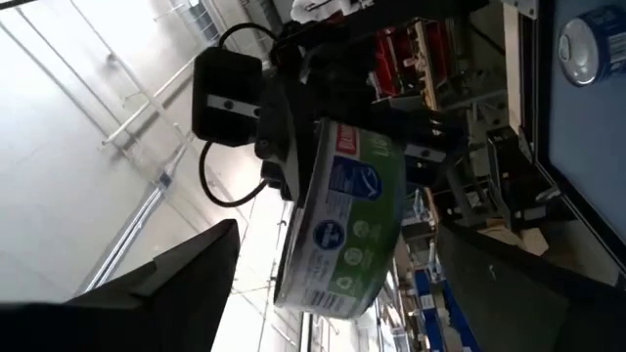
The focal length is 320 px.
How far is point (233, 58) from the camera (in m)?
0.20
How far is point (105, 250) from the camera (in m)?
2.13
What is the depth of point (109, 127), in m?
2.33
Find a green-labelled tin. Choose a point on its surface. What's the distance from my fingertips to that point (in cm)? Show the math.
Where the fingertips would meet: at (344, 234), depth: about 11.0 cm
Green-labelled tin: at (344, 229), depth: about 10.8 cm
Forward = object depth - fingertip depth = 10.8 - 11.0 = -0.2 cm
Right of the fingertips: about 0.0 cm
Down from the fingertips: about -0.2 cm
Total distance = sqrt(forward^2 + right^2 + down^2) = sqrt((-0.2)^2 + 0.0^2 + (-0.2)^2) = 0.3 cm
